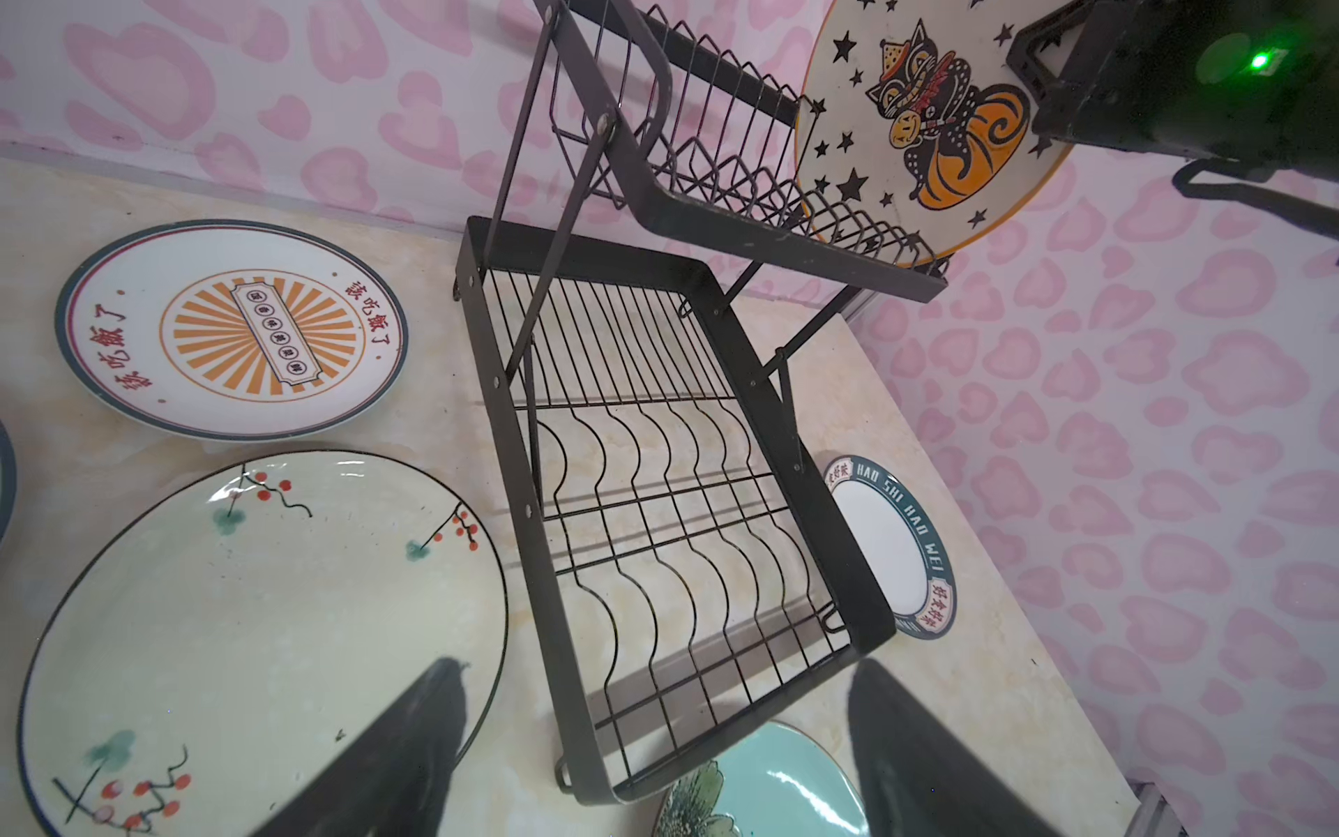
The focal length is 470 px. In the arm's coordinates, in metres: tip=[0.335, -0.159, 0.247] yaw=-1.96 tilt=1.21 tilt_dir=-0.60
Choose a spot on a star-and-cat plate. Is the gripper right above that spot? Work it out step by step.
Star-and-cat plate: pixel (935, 123)
Going straight down, the gripper lands at: (439, 783)
Offset right in the image ≈ 0.167 m
Offset up in the image ≈ 0.299 m
Image right, in the arm's axes = (cos(yaw), sin(yaw)) = (cos(-1.96), sin(-1.96)) = (-0.379, -0.925)
Image up, in the arm's axes = (-sin(yaw), cos(yaw)) = (0.925, -0.379)
Move = offset right × image right + offset up × image up = 0.167 × (-0.379, -0.925) + 0.299 × (0.925, -0.379) = (0.213, -0.268) m
Goal = tip + move = (0.335, -0.159) + (0.213, -0.268) = (0.548, -0.427) m
Length of the move = √(0.213² + (-0.268)²) = 0.342 m
Lined up (within 0.02 m)? 0.342 ≥ 0.02, so no
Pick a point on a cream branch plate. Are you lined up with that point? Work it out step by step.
Cream branch plate: pixel (253, 616)
Going straight down, the gripper lands at: (439, 783)
Offset right in the image ≈ -0.112 m
Offset up in the image ≈ 0.065 m
Image right, in the arm's axes = (cos(yaw), sin(yaw)) = (cos(-1.96), sin(-1.96)) = (-0.379, -0.925)
Image up, in the arm's axes = (-sin(yaw), cos(yaw)) = (0.925, -0.379)
Move = offset right × image right + offset up × image up = -0.112 × (-0.379, -0.925) + 0.065 × (0.925, -0.379) = (0.103, 0.079) m
Goal = tip + move = (0.335, -0.159) + (0.103, 0.079) = (0.438, -0.080) m
Length of the move = √(0.103² + 0.079²) = 0.130 m
Lined up (within 0.02 m)? 0.130 ≥ 0.02, so no
